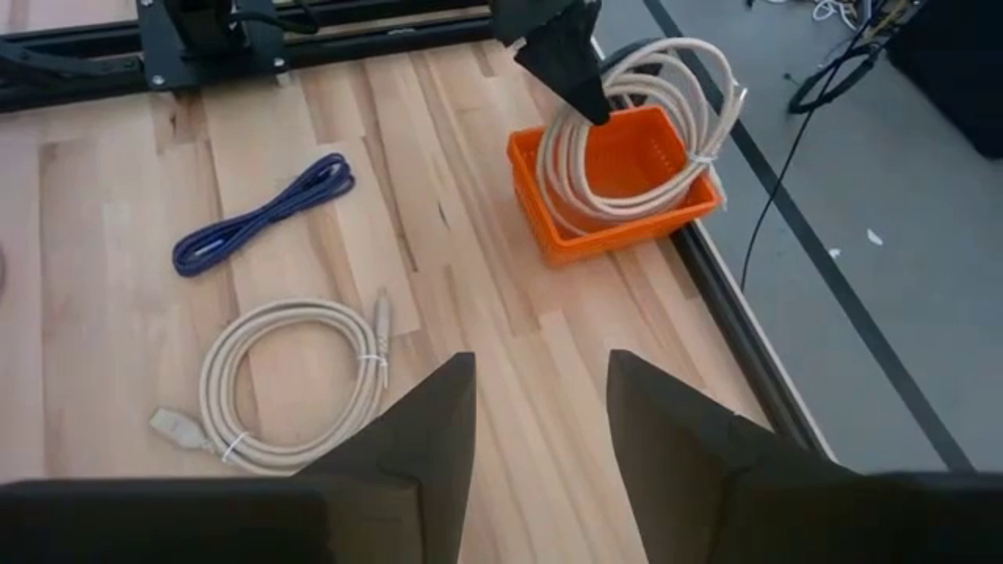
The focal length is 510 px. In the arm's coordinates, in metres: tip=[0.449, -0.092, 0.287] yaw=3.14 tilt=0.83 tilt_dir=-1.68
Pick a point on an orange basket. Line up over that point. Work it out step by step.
Orange basket: at (635, 151)
Going straight down, the gripper lands at: (468, 491)
Error right in the image ≈ 0.154 m
Error up in the image ≈ 0.307 m
Image right, in the arm's axes = (cos(yaw), sin(yaw)) = (cos(3.14), sin(3.14)) = (-1.000, 0.002)
Image up, in the arm's axes = (-sin(yaw), cos(yaw)) = (-0.002, -1.000)
Move = error right × image right + error up × image up = 0.154 × (-1.000, 0.002) + 0.307 × (-0.002, -1.000) = (-0.155, -0.307) m
New position = tip + move = (0.449, -0.092) + (-0.155, -0.307) = (0.294, -0.399) m
Distance to move = √((-0.155)² + (-0.307)²) = 0.344 m
Already lined up (within 0.02 m)? 0.344 ≥ 0.02, so no
